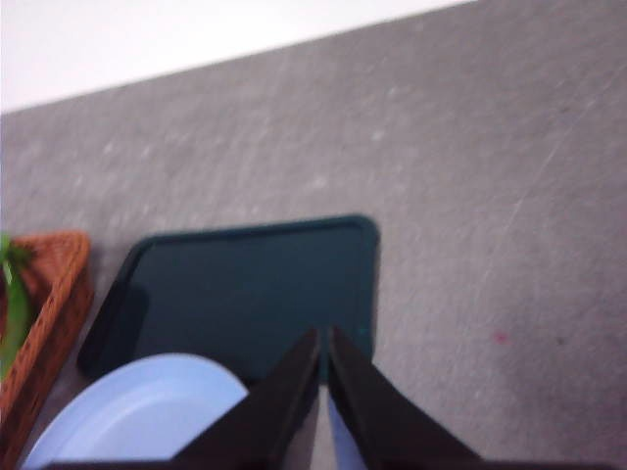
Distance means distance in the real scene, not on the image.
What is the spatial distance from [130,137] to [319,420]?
0.518 metres

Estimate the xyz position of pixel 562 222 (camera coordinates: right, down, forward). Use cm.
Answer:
(19.3, -0.9, 35.6)

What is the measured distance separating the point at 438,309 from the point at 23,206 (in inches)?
22.84

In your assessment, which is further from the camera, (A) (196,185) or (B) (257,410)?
(A) (196,185)

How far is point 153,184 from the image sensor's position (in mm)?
558

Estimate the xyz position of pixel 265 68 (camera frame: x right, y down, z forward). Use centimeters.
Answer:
(-8.7, -25.2, 67.5)

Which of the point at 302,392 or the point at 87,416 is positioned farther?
the point at 87,416

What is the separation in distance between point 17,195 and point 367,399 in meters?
0.718

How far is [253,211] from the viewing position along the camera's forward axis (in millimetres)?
469

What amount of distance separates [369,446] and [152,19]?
76.8 cm

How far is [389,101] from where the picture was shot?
1.731 ft

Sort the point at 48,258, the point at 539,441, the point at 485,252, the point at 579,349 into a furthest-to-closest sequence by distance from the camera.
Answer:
the point at 48,258
the point at 485,252
the point at 579,349
the point at 539,441

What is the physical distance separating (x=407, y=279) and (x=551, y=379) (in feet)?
0.404

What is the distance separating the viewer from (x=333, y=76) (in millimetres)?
601

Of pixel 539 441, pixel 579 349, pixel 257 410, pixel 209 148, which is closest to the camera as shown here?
pixel 257 410

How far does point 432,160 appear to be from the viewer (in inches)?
17.49

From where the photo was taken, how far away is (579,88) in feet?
1.471

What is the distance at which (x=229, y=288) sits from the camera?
402 mm

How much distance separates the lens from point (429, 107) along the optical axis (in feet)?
1.637

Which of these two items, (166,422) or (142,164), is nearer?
(166,422)

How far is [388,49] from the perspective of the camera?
60.5cm

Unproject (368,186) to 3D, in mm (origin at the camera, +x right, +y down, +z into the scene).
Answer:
(47, -48, 446)

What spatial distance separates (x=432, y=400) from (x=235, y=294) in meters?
0.189
